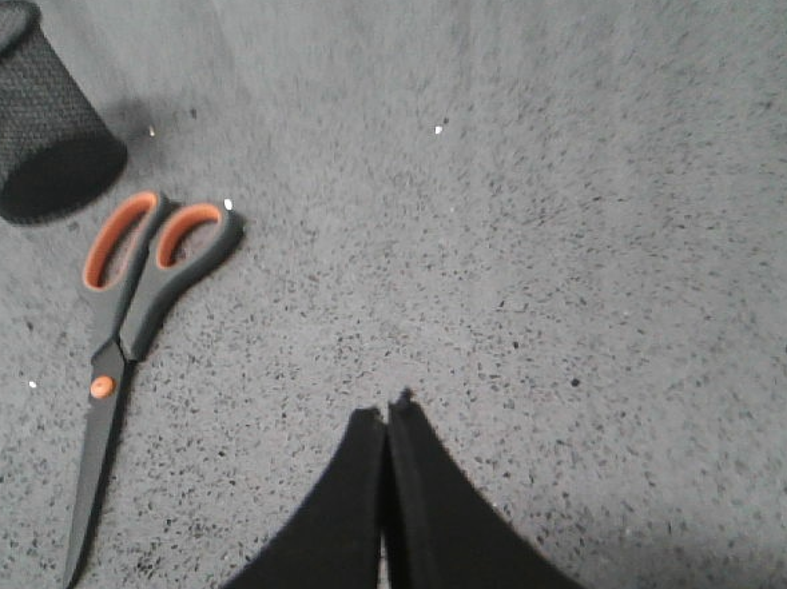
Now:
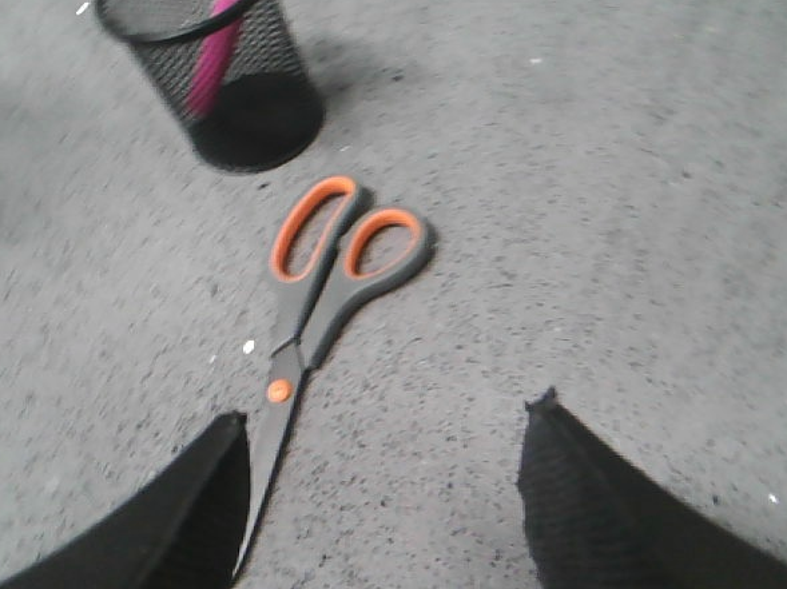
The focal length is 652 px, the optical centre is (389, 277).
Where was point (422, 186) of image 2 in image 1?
[226, 186]
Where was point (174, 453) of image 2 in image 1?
[1, 482]
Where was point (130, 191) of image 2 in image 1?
out of view
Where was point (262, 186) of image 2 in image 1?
[72, 227]
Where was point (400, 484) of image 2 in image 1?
[236, 431]
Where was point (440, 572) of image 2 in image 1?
[285, 492]
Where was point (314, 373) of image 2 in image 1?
[140, 364]
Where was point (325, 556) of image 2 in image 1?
[169, 520]
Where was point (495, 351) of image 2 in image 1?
[309, 294]
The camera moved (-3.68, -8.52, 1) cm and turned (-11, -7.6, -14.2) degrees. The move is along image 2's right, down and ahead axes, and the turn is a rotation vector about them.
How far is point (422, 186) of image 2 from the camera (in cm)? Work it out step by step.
In image 1: (226, 186)
Lens distortion: small
With the camera's turn undone = (226, 186) rotated by (11, 7.6, 14.2) degrees = (352, 29)
Disparity in y = 29 - 186 = -157 px
Pixels from centre = 29 - 277 = -248 px
Depth = (focal length * move down - pixels from centre * move ahead) / disparity = (652 * (-8.52) - (-248) * 1) / (-157) = (-5555.04 - (-248)) / (-157) = -5307.04 / (-157) = 33.8 cm
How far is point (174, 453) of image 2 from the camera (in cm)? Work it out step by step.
In image 1: (1, 482)
Lens distortion: small
With the camera's turn undone = (1, 482) rotated by (11, 7.6, 14.2) degrees = (98, 262)
Disparity in y = 262 - 453 = -191 px
Pixels from centre = 262 - 277 = -15 px
Depth = (focal length * move down - pixels from centre * move ahead) / disparity = (652 * (-8.52) - (-15) * 1) / (-191) = (-5555.04 - (-15)) / (-191) = -5540.04 / (-191) = 29.0 cm
